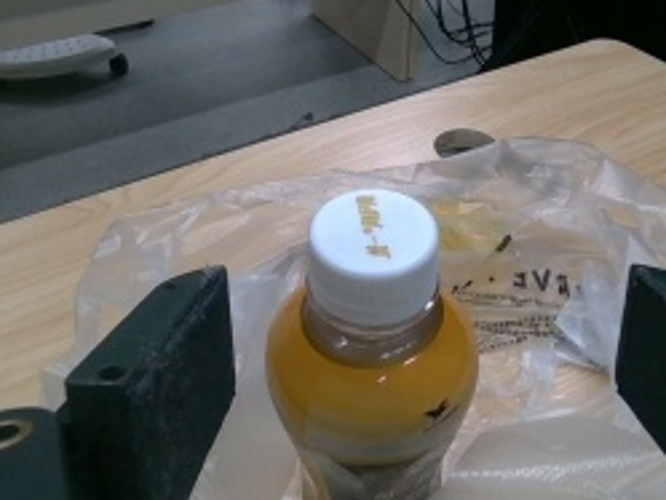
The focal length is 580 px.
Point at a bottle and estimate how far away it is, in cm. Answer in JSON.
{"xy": [373, 346], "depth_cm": 13.7}
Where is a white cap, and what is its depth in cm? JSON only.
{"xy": [373, 247], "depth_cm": 12.7}
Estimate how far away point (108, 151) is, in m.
1.485
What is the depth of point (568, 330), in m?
0.306
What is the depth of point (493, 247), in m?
0.312
